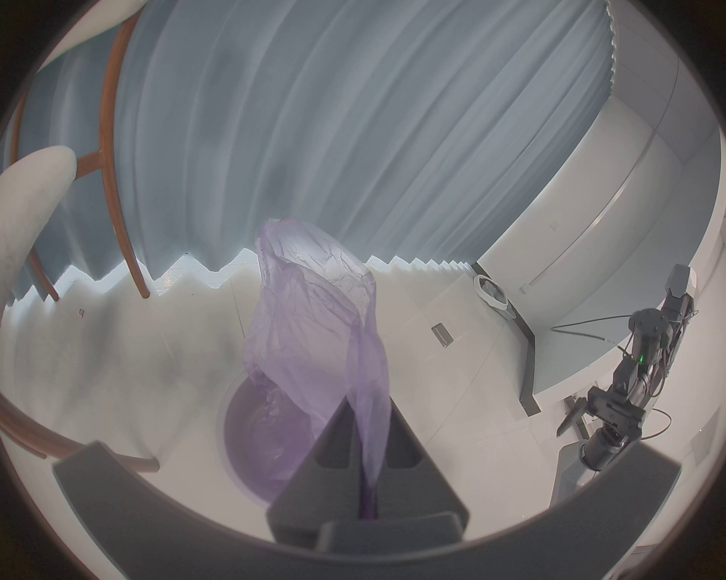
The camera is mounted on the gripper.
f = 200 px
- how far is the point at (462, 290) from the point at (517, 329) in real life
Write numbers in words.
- eighty-eight centimetres
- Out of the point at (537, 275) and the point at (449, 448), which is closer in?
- the point at (449, 448)
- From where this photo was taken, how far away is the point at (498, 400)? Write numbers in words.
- eighty-one centimetres
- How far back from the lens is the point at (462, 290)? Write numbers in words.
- one hundred forty-seven centimetres
